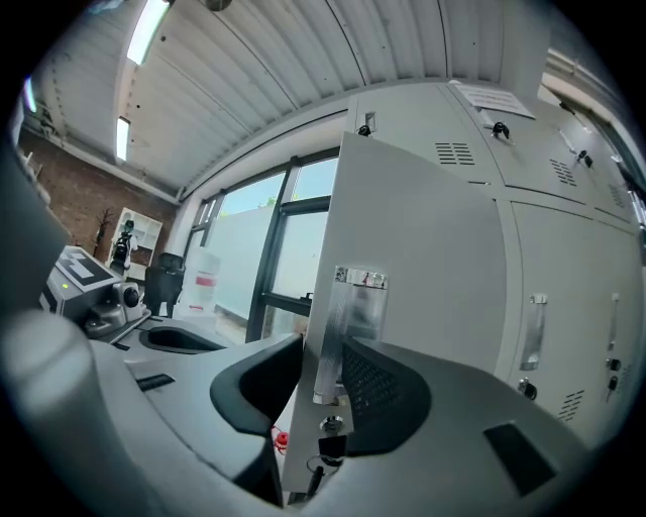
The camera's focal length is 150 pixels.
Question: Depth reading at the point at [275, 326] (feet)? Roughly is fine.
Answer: About 4 ft.

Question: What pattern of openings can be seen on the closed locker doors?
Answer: They have groups of short, parallel ventilation slots.

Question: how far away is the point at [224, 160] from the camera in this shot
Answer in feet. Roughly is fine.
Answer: About 6 ft.

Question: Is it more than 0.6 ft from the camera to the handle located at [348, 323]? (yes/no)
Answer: No.

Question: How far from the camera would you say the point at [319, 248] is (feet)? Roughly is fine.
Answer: About 4 ft.

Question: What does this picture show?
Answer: A wide-angle view from a robot's gripper shows its grey and black jaws at the edge of an open locker door, with more pale lockers to the right and windows behind.

